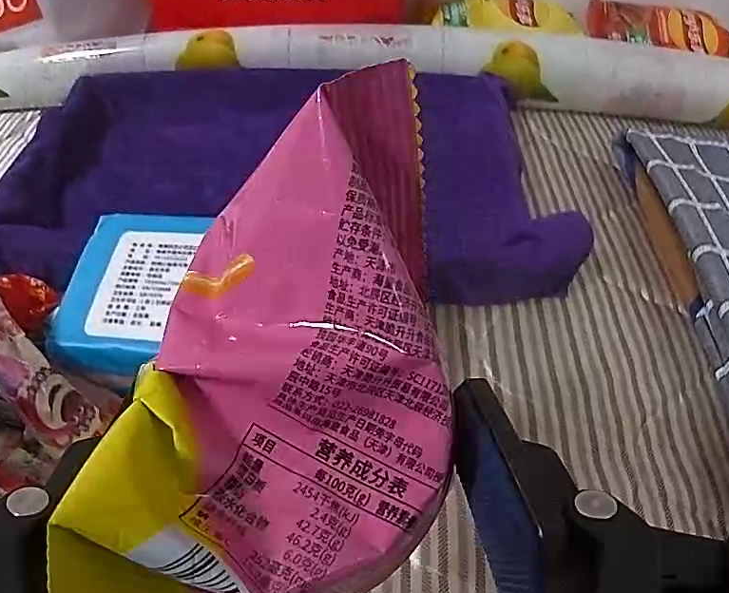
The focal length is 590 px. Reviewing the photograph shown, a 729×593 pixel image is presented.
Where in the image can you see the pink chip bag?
[300, 334]

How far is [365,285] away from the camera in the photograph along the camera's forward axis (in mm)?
97

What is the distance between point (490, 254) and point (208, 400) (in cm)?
24.2

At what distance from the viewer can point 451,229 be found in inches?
13.73

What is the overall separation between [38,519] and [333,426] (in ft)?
0.153

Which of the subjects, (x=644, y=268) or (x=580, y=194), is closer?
(x=644, y=268)

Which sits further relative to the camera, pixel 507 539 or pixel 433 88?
pixel 433 88

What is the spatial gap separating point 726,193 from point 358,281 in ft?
1.223

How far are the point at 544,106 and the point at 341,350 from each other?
0.446 meters

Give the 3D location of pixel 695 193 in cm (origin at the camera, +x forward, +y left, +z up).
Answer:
(34.2, -22.3, 6.3)

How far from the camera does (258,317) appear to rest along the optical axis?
0.092m

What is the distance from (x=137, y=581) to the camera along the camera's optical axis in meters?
0.074

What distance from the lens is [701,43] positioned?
1.641 ft

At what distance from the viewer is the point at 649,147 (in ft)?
1.238

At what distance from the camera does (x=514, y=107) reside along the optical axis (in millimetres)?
470

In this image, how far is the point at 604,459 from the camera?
10.44 inches

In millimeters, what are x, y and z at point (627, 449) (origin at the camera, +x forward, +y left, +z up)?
(269, -134, -79)

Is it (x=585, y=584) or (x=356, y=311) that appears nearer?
(x=585, y=584)
